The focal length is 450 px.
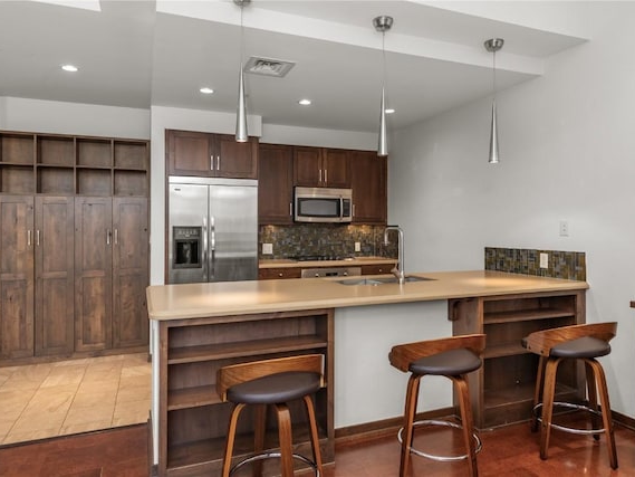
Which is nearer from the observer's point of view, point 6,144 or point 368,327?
point 368,327

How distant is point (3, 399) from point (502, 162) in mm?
4446

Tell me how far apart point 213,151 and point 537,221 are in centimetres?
304

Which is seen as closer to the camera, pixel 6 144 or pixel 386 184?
pixel 6 144

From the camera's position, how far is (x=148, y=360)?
447 cm

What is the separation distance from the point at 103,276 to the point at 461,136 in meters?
3.89

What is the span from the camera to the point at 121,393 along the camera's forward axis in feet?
11.6

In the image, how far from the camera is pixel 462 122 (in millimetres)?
4360

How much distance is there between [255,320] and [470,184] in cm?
285

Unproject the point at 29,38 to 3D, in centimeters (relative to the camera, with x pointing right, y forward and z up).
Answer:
(-198, 310, 137)

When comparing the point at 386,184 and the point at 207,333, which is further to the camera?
the point at 386,184

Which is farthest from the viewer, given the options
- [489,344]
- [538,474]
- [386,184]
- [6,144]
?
[386,184]

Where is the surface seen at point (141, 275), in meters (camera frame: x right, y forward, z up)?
(-1.85, 4.72, -0.39)

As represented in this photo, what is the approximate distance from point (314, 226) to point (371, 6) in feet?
10.7

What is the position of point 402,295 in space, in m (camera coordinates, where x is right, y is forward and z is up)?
(0.48, 2.50, -0.32)

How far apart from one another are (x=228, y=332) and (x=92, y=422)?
1.36 metres

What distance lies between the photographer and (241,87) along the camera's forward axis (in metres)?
2.42

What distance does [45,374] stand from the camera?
4048mm

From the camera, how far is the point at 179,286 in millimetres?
2908

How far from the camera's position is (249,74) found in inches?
136

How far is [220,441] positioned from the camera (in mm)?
2401

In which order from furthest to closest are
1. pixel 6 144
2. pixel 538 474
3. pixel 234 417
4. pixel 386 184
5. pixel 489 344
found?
pixel 386 184
pixel 6 144
pixel 489 344
pixel 538 474
pixel 234 417

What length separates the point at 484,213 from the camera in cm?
408
